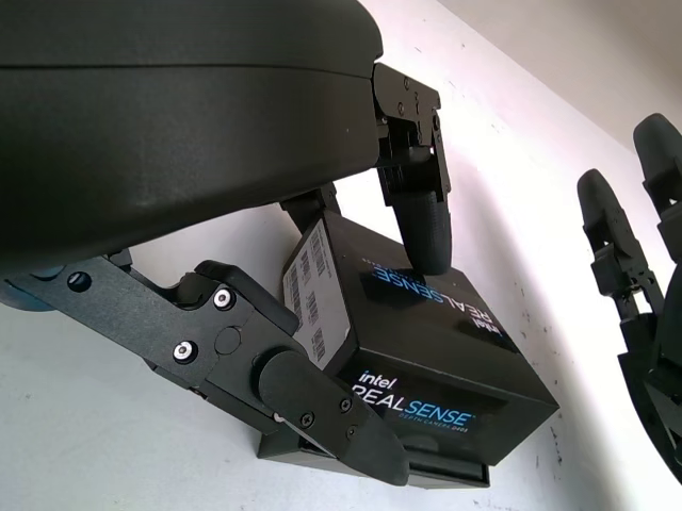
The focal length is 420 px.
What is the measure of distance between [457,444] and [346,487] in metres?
0.051

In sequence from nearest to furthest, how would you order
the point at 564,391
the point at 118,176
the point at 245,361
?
1. the point at 118,176
2. the point at 245,361
3. the point at 564,391

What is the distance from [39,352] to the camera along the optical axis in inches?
5.40

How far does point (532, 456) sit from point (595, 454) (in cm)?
6.9

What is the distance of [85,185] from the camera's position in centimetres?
4.8

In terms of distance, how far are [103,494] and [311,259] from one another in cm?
10.4

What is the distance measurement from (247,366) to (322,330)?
0.187 ft

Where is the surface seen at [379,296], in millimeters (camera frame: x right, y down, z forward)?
(15, 16, 154)

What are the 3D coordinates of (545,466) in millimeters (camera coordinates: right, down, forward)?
(121, 126, 244)

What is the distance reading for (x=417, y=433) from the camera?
5.84 inches

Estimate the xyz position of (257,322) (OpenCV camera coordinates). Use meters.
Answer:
(-0.017, 0.014, 0.087)

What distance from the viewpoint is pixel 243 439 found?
0.521 ft

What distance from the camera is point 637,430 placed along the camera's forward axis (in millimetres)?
319

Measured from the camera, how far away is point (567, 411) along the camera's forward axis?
28.2cm

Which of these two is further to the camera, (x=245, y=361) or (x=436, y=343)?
(x=436, y=343)

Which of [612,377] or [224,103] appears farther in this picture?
[612,377]

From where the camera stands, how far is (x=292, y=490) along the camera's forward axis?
16.0cm

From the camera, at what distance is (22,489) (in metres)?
0.120

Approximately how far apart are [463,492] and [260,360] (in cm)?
16.7

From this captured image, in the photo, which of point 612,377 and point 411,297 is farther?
point 612,377

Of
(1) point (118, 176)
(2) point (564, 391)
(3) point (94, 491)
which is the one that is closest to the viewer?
(1) point (118, 176)

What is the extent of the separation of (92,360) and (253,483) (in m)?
0.073

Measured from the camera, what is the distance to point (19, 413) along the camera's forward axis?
12.7 cm
